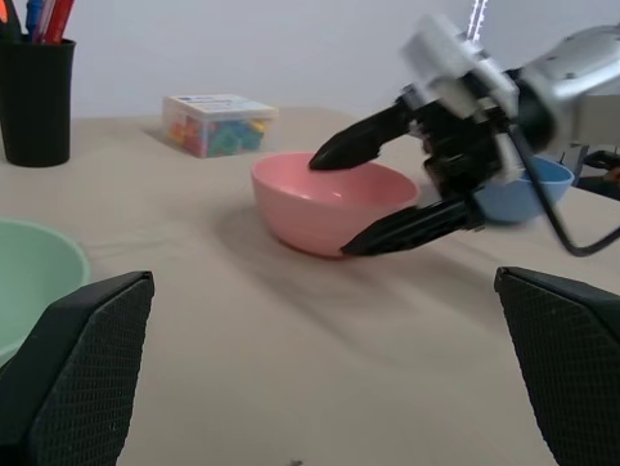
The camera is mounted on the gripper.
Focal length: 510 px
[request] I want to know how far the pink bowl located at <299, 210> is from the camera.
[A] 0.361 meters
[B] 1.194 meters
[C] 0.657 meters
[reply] [A]
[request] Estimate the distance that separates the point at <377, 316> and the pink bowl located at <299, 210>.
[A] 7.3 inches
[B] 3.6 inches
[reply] [B]
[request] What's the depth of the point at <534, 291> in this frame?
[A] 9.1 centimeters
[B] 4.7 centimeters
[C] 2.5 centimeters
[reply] [A]
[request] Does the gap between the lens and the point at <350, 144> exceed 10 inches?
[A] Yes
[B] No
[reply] [A]
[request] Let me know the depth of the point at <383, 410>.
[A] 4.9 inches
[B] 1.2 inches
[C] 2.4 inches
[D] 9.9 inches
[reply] [D]
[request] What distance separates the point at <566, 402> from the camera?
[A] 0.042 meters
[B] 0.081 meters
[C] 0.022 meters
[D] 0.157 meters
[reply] [B]
